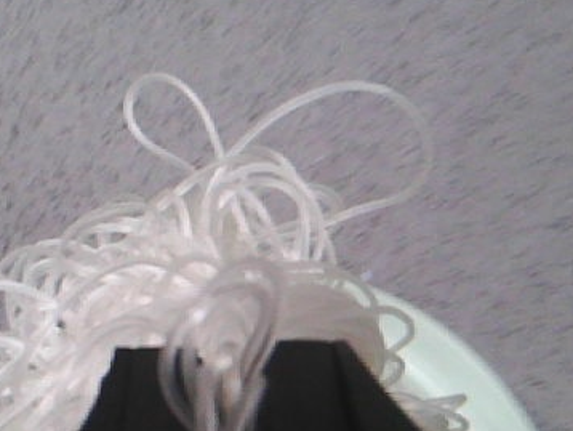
Input: Is the spot at (293, 418) or the spot at (336, 167) the nearer one?
Output: The spot at (293, 418).
Input: Is the spot at (328, 295) or is the spot at (4, 410) the farther one from the camera?
Output: The spot at (4, 410).
Input: depth of the spot at (362, 82)
Report lengths in centimeters.
Output: 37.3 centimetres.
Input: The spot at (4, 410) from the spot at (493, 39), distance in centimeters?
Output: 29.3 centimetres.
Input: Depth estimate for the spot at (524, 16), please. Report lengths in centimeters.
Output: 39.9 centimetres.
